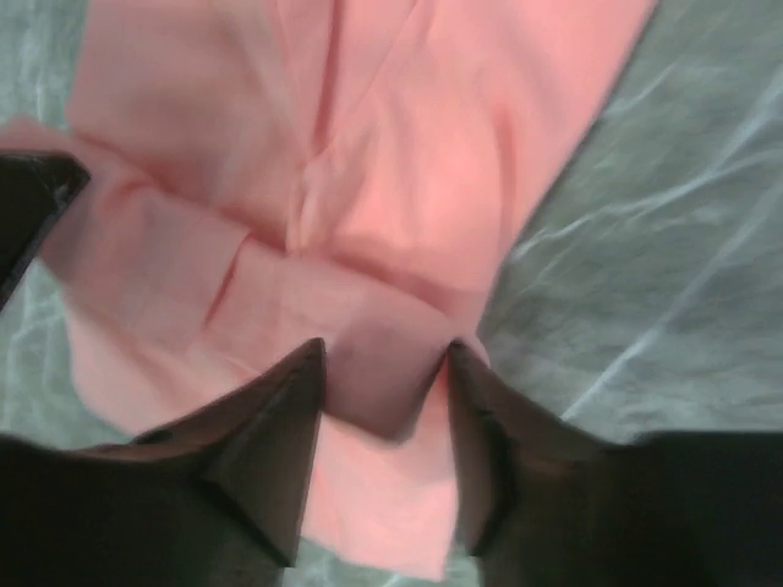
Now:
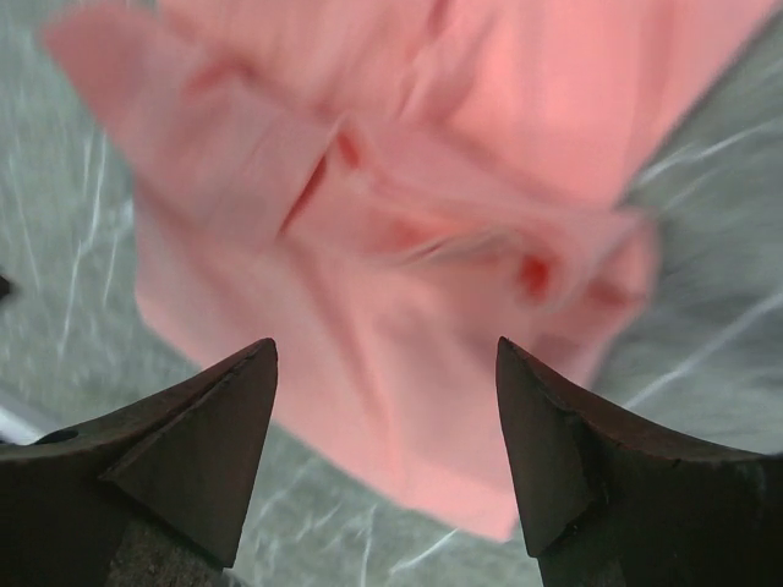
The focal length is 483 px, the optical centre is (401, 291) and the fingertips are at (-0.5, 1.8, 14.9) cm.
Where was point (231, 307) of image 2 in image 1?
[167, 391]
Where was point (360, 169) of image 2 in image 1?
[267, 270]
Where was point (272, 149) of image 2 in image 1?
[189, 253]
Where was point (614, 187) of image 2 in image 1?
[489, 272]
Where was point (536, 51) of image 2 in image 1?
[408, 159]
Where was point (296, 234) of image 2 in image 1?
[217, 330]
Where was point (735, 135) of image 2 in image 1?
[585, 216]
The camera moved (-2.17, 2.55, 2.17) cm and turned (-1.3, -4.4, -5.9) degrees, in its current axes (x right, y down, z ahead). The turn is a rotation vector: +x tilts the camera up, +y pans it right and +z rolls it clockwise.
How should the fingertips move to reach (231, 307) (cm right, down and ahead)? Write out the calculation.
Match in image 1: (167, 391)
Lens distortion: small
With the camera's turn undone = (167, 391) rotated by (1.3, 4.4, 5.9) degrees = (204, 355)
Parallax in y = 355 - 307 = 48 px
Pixels from centre = 355 - 291 = 64 px
Depth = (focal length · move down - pixels from centre · move ahead) / parallax = (483 · 2.55 - 64 · 2.17) / 48 = (1231.65 - 138.88) / 48 = 1092.77 / 48 = 22.8 cm
Right of the camera = (x - centre x) · depth / focal length = (231 - 401) · 22.8 / 483 = -8.0 cm
Down from the camera = (y - centre y) · depth / focal length = (307 - 291) · 22.8 / 483 = 0.8 cm
From the fingertips = (right, down, depth) - fingertips = (-8.0, 0.8, 22.8) - (-0.5, 1.8, 14.9) = (-7.5, -1.0, 7.9) cm
If I closed now, would that point be between the fingertips? no
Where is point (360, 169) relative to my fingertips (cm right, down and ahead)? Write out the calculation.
Match in image 1: (267, 270)
Lens distortion: small
With the camera's turn undone = (267, 270) rotated by (1.3, 4.4, 5.9) degrees = (309, 248)
Parallax in y = 248 - 169 = 79 px
Pixels from centre = 248 - 291 = -43 px
Depth = (focal length · move down - pixels from centre · move ahead) / parallax = (483 · 2.55 - (-43) · 2.17) / 79 = (1231.65 - (-93.31)) / 79 = 1324.96 / 79 = 16.8 cm
Right of the camera = (x - centre x) · depth / focal length = (360 - 401) · 16.8 / 483 = -1.4 cm
Down from the camera = (y - centre y) · depth / focal length = (169 - 291) · 16.8 / 483 = -4.2 cm
From the fingertips = (right, down, depth) - fingertips = (-1.4, -4.2, 16.8) - (-0.5, 1.8, 14.9) = (-0.9, -6.0, 1.9) cm
If I closed now, would that point be between the fingertips? no
